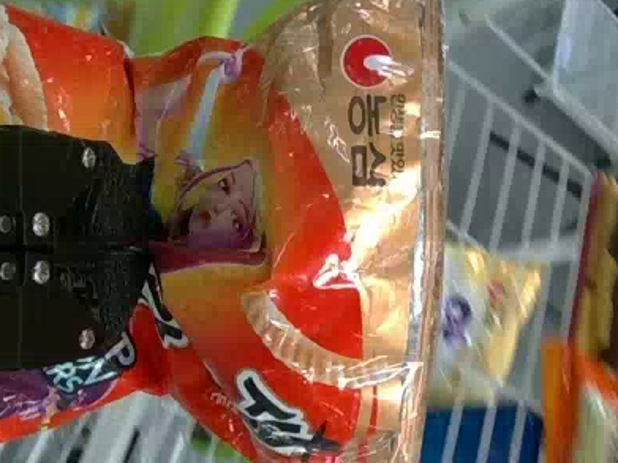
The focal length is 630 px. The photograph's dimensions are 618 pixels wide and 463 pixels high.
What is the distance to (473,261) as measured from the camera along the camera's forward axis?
0.567 m

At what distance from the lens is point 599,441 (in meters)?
0.296

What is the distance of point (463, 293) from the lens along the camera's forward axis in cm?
54.6

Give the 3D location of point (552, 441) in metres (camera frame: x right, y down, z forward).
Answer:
(0.131, 0.114, 0.325)

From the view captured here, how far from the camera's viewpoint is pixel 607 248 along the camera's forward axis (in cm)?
36.9

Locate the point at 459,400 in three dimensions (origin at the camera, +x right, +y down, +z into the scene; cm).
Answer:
(11.0, 12.5, 44.7)

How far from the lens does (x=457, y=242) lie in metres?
0.582

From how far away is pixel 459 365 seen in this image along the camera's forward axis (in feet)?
1.662

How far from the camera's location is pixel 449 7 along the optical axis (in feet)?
1.125

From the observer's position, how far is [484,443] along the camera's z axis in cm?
40.7

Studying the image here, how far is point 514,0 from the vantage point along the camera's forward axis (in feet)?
1.039
